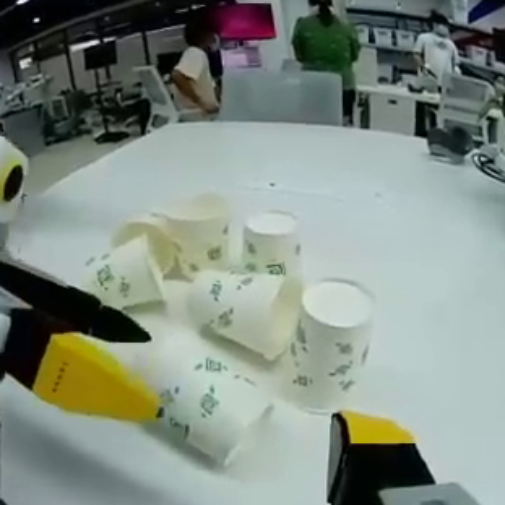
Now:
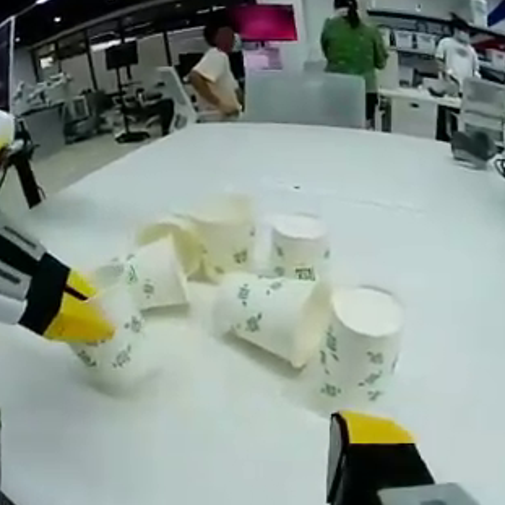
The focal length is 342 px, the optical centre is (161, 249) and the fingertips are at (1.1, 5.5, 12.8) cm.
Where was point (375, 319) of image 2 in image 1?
[344, 311]
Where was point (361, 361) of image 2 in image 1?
[330, 352]
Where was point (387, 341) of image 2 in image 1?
[356, 332]
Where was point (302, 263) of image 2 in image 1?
[273, 259]
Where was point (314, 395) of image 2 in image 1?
[287, 386]
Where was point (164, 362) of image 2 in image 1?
[140, 358]
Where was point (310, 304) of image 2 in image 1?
[281, 298]
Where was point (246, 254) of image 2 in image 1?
[219, 251]
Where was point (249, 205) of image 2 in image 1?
[224, 203]
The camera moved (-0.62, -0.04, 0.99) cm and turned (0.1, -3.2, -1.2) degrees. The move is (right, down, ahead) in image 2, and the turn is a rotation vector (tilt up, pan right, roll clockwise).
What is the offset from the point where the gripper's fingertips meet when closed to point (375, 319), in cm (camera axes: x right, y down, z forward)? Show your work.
Same point in image 1: (344, 311)
Lens distortion: too large to triangulate
Estimated depth ≈ 18.6 cm
Right of the camera ≈ 13.7 cm
Down from the camera ≈ 4.5 cm
From the fingertips = (right, down, depth) - fingertips = (13.7, 4.5, 18.6) - (1.1, 5.5, 12.8) = (12.6, -1.0, 5.8) cm
Between the fingers? no
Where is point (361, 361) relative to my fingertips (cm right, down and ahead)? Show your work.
Same point in image 1: (330, 352)
Lens distortion: too large to triangulate
Estimated depth ≈ 18.3 cm
Right of the camera ≈ 12.7 cm
Down from the camera ≈ 7.1 cm
From the fingertips = (right, down, depth) - fingertips = (12.7, 7.1, 18.3) - (1.1, 5.5, 12.8) = (11.6, 1.6, 5.5) cm
Between the fingers? no
